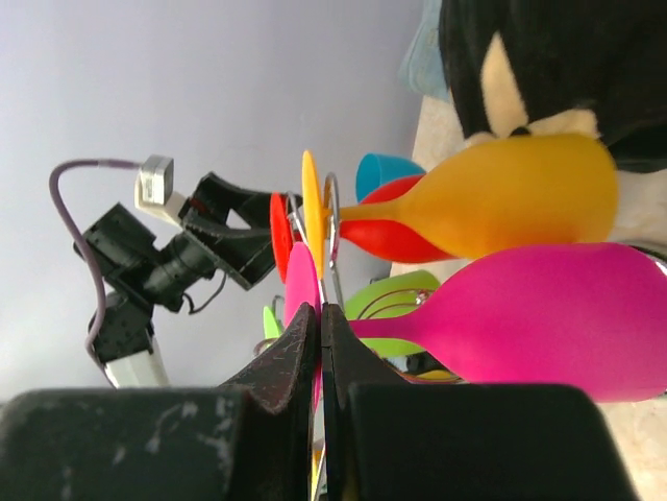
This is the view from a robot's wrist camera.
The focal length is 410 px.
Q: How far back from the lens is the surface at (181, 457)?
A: The range from the camera to the surface at (181, 457) is 0.030m.
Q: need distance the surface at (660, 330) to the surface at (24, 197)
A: From the surface at (660, 330) to the surface at (24, 197) it is 0.805m.
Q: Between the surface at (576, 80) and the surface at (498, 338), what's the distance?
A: distance from the surface at (576, 80) to the surface at (498, 338) is roughly 0.213m
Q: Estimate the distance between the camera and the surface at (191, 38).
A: The estimated depth of the surface at (191, 38) from the camera is 0.635m.
